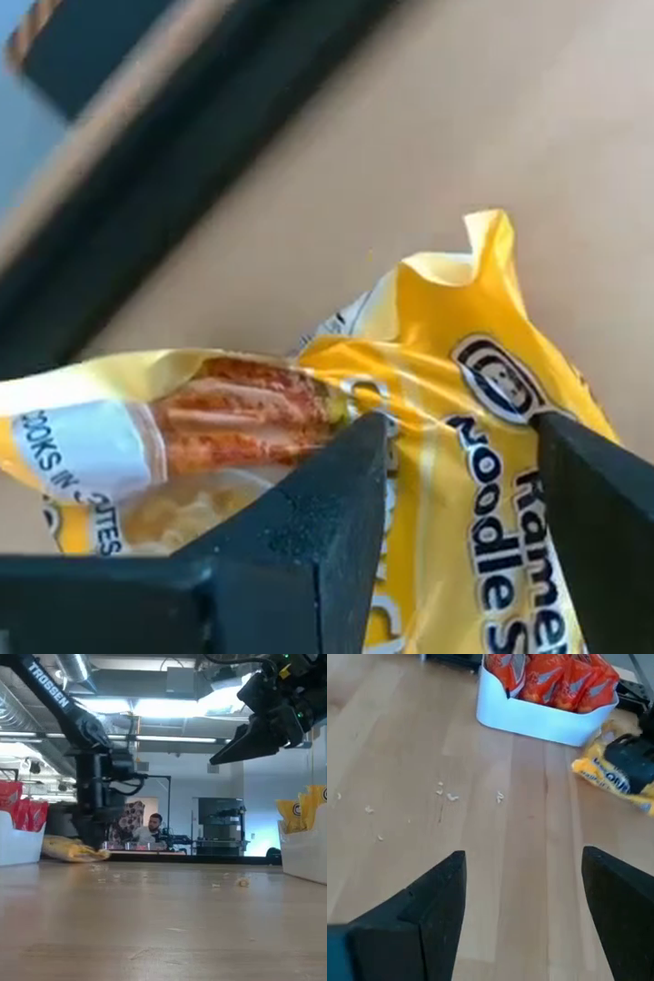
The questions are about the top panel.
vertical offset, wrist-cam image, gripper line to the yellow noodle packet at (429, 433)
Give it in cm. Answer: Up by 0.6 cm
How far should the hand move laterally to line up with the yellow noodle packet at (429, 433)? Give it in cm. Answer: Left by 0.6 cm
